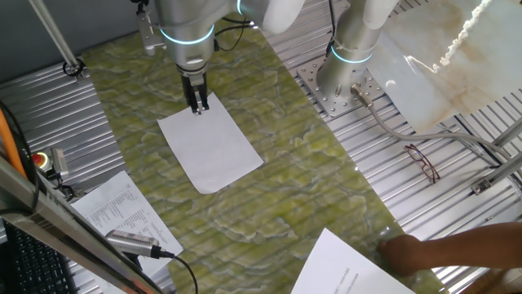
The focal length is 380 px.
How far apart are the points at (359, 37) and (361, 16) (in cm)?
7.2
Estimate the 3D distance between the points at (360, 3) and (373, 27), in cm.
9.0
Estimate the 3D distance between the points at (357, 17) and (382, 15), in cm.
5.9
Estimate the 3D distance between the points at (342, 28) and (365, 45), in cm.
8.0
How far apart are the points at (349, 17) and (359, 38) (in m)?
0.06
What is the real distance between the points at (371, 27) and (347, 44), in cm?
8.5
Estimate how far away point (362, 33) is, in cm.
99.2
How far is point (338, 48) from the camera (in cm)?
107.6
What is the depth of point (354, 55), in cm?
106.5
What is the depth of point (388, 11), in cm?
94.7
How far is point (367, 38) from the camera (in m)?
1.01
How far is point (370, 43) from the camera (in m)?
1.04
